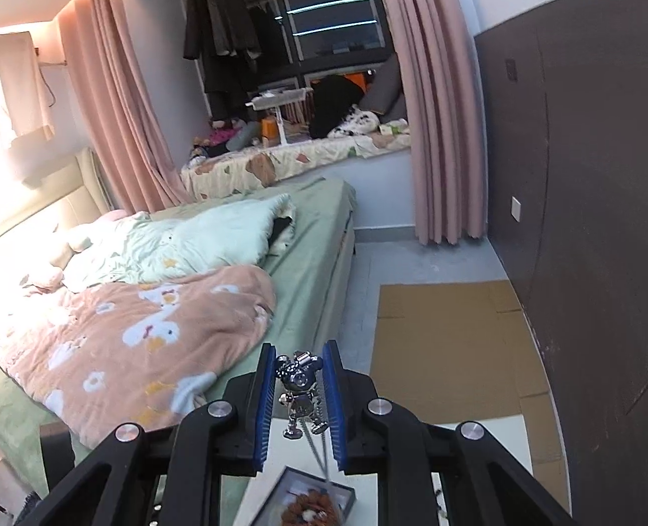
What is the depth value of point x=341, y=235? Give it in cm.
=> Around 136.5cm.
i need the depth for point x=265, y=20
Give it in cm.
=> It's about 206.4cm away.
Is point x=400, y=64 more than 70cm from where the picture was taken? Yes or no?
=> Yes
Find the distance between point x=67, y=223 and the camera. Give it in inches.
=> The depth is 67.6in.
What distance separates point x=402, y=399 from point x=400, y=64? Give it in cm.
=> Around 148.0cm, point to point.
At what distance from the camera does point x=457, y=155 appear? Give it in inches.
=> It's 56.6in away.
